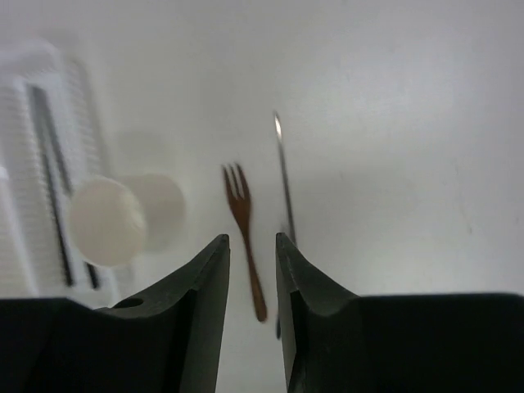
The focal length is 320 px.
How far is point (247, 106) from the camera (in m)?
0.298
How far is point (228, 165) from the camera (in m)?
0.311
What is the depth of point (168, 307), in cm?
6.8
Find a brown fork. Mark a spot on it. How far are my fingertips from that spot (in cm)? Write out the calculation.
Where the fingertips would meet: pixel (252, 240), depth ≈ 14.9 cm
Brown fork: pixel (239, 196), depth ≈ 31.3 cm
Forward = object depth − fingertip depth = 31.3 − 14.9 = 16.4 cm
Right of the fingertips ≈ -1.8 cm
Down from the fingertips ≈ -2.1 cm
Distance = √(forward² + right² + down²) = √(16.4² + (-1.8)² + (-2.1)²) = 16.6 cm
